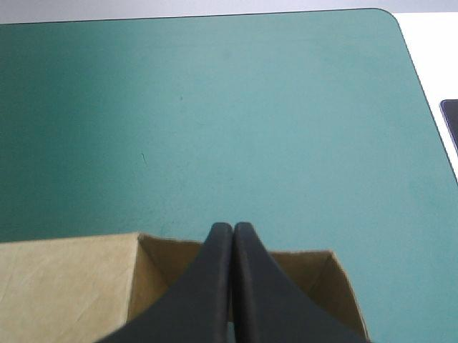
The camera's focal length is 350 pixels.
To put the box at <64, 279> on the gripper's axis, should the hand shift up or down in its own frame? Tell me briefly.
Move the gripper down.

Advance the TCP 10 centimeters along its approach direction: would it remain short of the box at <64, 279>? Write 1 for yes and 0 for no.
0

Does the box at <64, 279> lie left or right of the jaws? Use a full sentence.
Relative to my fingers, the box at <64, 279> is on my left.

